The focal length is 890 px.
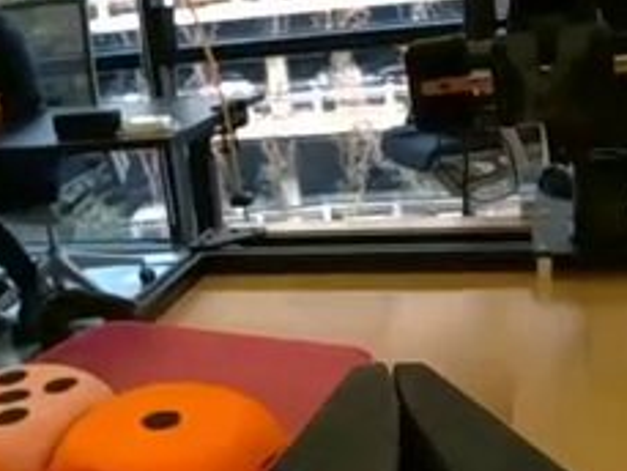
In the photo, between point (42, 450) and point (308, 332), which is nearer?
point (42, 450)

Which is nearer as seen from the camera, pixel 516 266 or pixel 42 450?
pixel 42 450

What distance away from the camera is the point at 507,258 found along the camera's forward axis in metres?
0.722

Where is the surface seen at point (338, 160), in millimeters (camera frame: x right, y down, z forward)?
(77, -243, 2886)

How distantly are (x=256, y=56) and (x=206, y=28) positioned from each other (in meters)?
0.182

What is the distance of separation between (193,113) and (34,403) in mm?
1516

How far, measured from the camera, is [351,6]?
8.986 ft

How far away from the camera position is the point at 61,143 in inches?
68.64

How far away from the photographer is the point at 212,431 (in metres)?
0.341

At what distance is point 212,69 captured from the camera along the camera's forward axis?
9.407 ft

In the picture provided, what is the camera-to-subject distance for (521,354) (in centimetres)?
57.7

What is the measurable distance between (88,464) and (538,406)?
281mm

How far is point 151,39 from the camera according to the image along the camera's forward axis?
9.445 feet

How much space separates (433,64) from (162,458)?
362 millimetres

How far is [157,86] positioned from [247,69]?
0.307m

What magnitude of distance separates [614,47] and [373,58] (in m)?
2.259

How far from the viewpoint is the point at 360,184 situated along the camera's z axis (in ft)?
9.487

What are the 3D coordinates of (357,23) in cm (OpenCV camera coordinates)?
(13.2, -65.4, 274.9)

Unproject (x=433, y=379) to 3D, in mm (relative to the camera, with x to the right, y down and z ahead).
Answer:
(14, 16, 102)

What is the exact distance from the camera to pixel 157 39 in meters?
2.875
